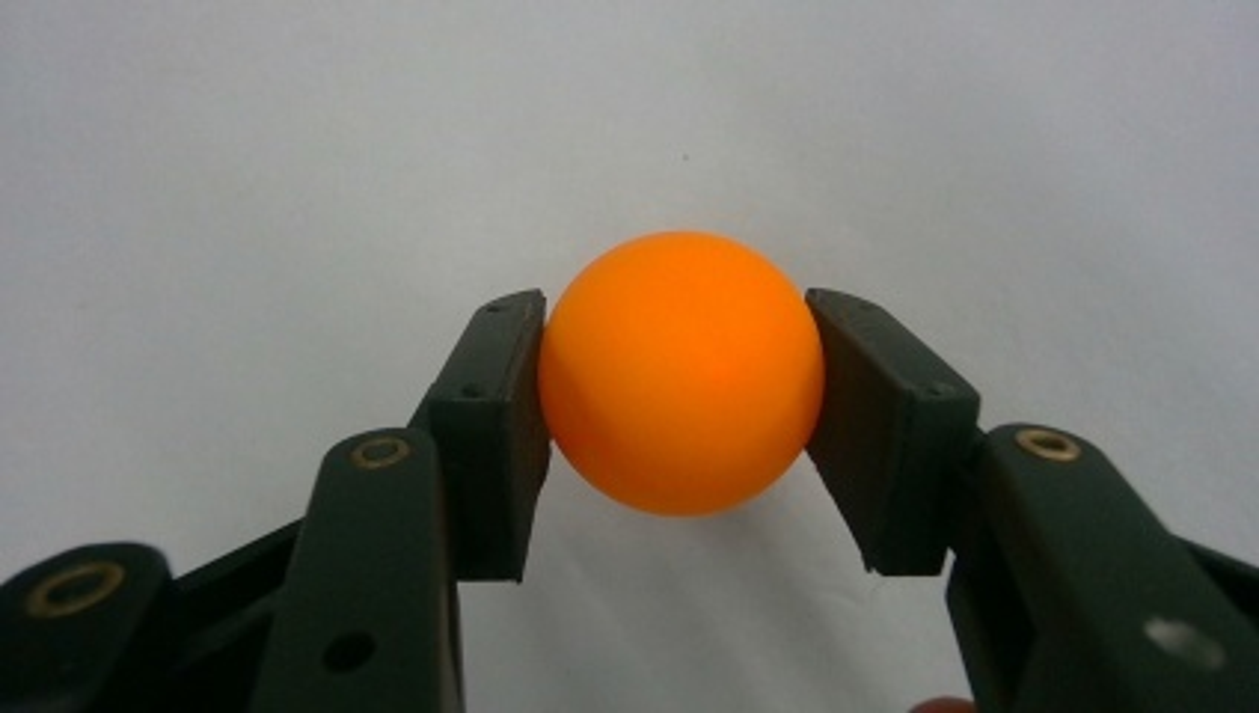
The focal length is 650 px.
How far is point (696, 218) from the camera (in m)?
0.149
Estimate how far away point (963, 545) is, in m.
0.075
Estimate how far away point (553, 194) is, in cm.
15.1
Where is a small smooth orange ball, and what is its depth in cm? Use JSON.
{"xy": [678, 363], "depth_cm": 8.7}
